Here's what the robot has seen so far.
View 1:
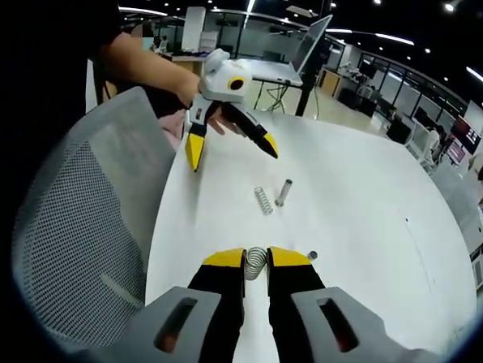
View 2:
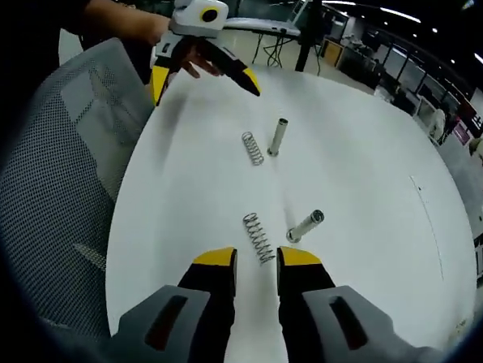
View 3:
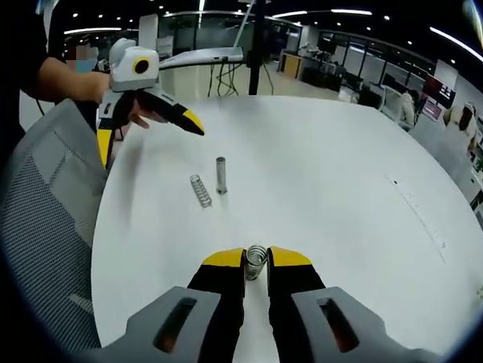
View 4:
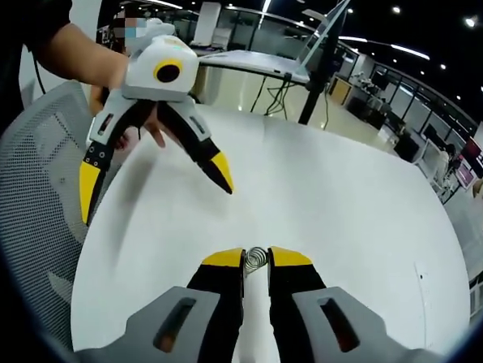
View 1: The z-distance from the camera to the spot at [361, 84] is 3447 mm.
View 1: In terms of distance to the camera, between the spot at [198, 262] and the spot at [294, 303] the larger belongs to the spot at [198, 262].
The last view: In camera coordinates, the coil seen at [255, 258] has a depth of 118 mm.
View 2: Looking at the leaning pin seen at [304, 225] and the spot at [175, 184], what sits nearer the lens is the leaning pin seen at [304, 225].
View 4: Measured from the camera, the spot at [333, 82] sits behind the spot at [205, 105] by 3482 mm.
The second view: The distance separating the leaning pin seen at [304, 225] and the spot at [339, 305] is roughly 95 mm.
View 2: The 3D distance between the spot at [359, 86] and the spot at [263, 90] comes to 4531 mm.
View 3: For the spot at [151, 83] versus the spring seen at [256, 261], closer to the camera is the spring seen at [256, 261].
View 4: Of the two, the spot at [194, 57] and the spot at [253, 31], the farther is the spot at [253, 31].
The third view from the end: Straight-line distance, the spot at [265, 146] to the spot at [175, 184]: 136 mm.
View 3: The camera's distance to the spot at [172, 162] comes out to 282 mm.
